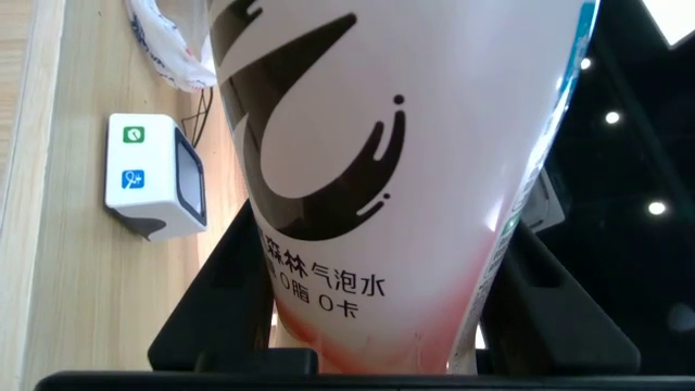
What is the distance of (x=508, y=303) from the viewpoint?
3.18 inches

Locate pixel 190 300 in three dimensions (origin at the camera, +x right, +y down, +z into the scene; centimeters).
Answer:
(-3.3, 2.3, 7.5)

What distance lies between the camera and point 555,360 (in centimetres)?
6.4

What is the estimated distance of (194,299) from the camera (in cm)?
7.5

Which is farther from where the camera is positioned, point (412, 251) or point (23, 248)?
point (23, 248)

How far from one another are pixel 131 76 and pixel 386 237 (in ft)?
1.567

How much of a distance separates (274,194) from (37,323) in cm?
23.3

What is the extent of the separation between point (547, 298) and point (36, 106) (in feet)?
1.052

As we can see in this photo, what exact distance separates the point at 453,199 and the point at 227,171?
0.791 m

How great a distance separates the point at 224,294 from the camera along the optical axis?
7.6 cm

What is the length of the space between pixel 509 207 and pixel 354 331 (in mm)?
41

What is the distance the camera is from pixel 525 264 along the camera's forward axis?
3.36 inches

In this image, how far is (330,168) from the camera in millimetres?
58

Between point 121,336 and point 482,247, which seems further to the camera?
point 121,336

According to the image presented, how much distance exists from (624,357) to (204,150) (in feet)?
2.720

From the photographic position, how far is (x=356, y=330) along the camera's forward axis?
7.6 centimetres

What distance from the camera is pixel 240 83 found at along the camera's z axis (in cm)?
5.7

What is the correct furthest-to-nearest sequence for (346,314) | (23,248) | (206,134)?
(206,134) → (23,248) → (346,314)

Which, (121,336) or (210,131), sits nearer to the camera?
(121,336)

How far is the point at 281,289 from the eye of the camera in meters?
0.081

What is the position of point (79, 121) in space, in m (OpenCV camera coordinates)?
(-0.219, -0.059, 0.289)

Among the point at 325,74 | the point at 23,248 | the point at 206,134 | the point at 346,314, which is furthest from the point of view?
the point at 206,134

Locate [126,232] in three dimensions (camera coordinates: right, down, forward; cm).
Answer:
(-21.9, 3.9, 34.9)
